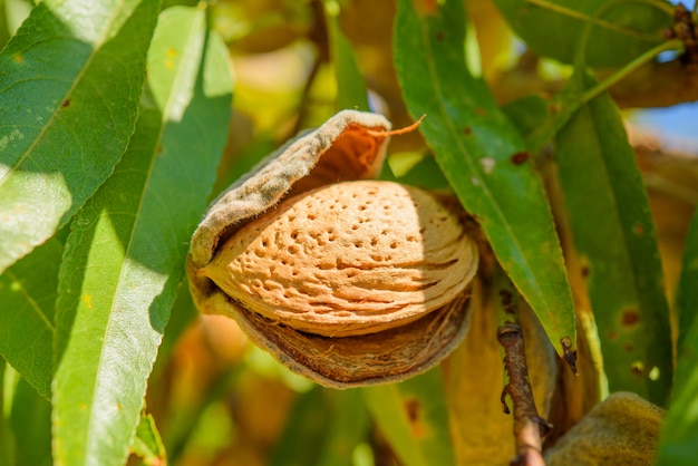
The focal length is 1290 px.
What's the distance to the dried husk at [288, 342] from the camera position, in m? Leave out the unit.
0.152
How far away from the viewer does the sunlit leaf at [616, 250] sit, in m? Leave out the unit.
0.177
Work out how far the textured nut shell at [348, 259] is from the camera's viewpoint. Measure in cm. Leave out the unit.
14.9
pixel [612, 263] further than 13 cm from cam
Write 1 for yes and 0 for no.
1
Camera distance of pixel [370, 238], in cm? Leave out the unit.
15.1
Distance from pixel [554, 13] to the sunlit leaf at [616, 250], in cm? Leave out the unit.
3.8
